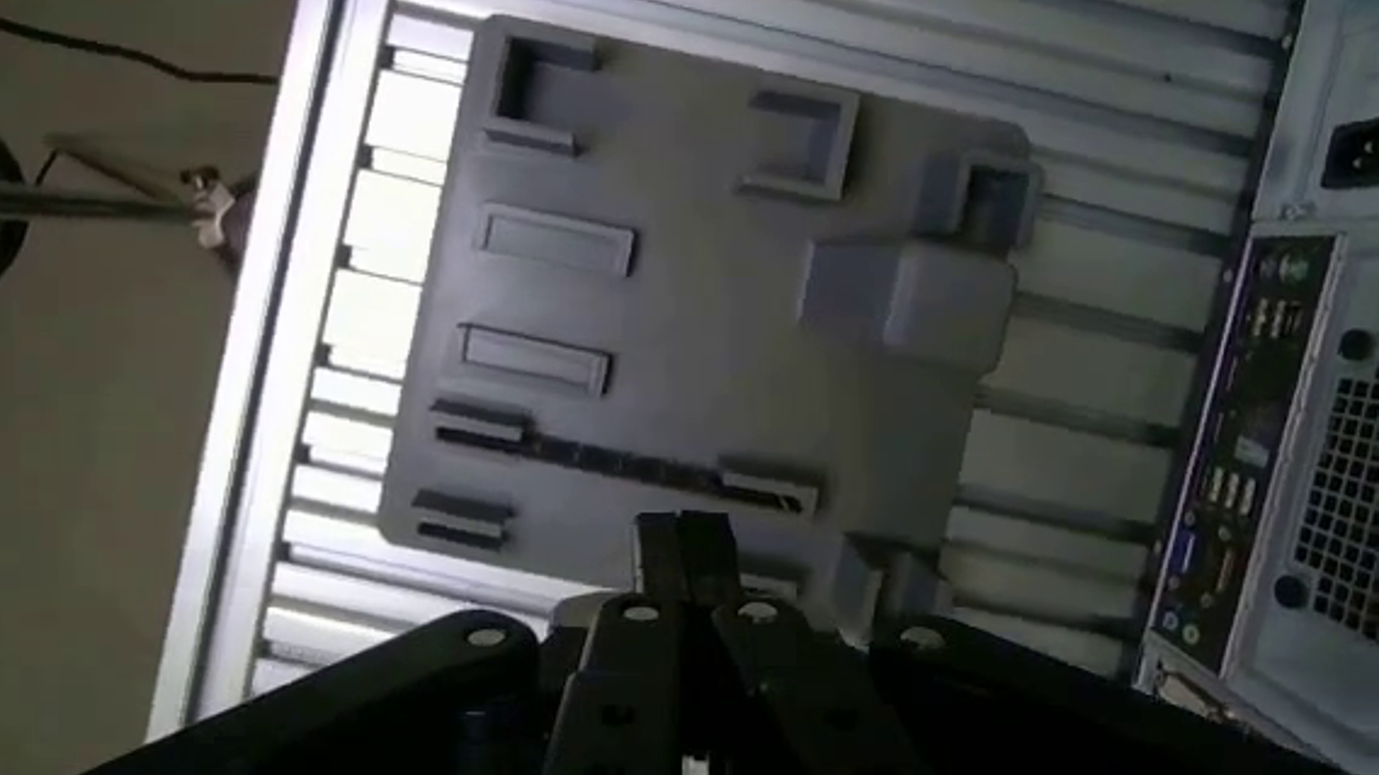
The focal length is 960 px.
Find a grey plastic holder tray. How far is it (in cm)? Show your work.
Pixel: (724, 283)
Endpoints: (427, 275), (974, 390)
Size in pixels = √((974 - 427)² + (390 - 275)²) = 559 px
True size ≈ 21.4 cm
Depth = focal length × true size / size in pixels = 960 × 21.4 / 559 = 36.8 cm
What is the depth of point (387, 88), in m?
0.370
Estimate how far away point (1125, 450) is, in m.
0.376
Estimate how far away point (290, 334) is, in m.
0.373
